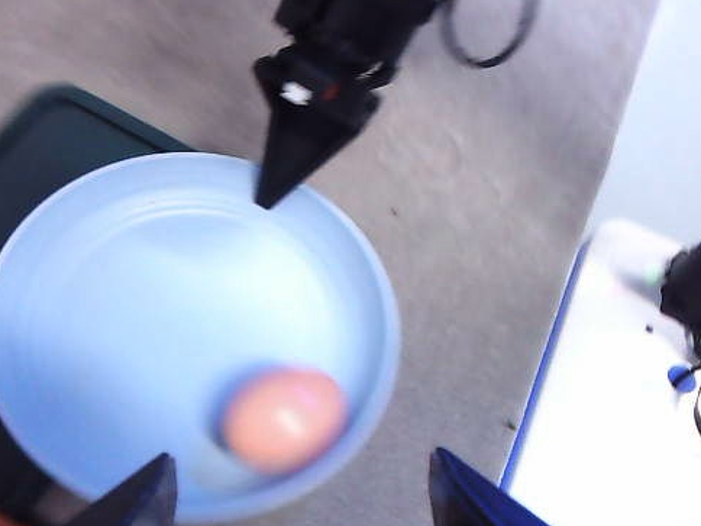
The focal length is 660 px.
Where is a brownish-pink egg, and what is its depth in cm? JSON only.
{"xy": [286, 415], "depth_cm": 30.8}
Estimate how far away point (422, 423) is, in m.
0.406
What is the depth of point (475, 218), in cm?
48.7
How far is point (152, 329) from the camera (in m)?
0.348
